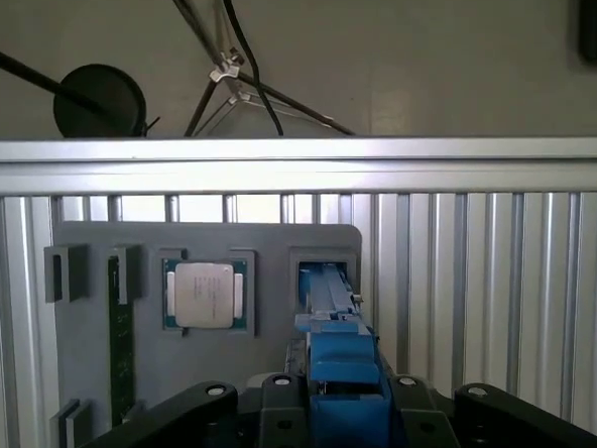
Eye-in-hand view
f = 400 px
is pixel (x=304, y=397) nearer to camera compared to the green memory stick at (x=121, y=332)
Yes.
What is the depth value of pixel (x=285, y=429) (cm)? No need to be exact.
9 cm.
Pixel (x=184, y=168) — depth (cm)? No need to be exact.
27 cm.
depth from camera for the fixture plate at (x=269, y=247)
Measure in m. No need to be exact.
0.27 m.
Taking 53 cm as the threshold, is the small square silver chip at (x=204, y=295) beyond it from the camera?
No.
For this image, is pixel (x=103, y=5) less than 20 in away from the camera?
No.
